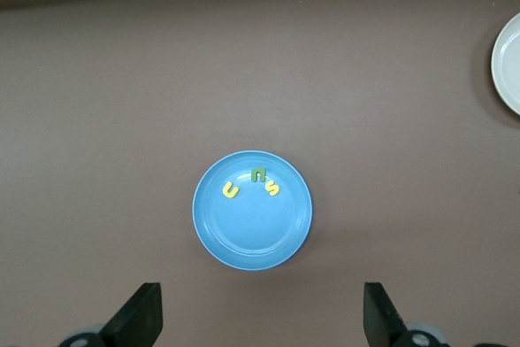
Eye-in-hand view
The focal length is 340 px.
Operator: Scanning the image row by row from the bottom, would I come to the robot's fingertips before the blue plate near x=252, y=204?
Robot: Yes.
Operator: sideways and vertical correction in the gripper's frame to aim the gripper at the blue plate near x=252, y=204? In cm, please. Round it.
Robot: Move the gripper 5 cm left and 5 cm down.
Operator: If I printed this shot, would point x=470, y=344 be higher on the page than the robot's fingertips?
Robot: No.
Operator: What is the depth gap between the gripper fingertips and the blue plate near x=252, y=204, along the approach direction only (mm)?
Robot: 416 mm ahead.
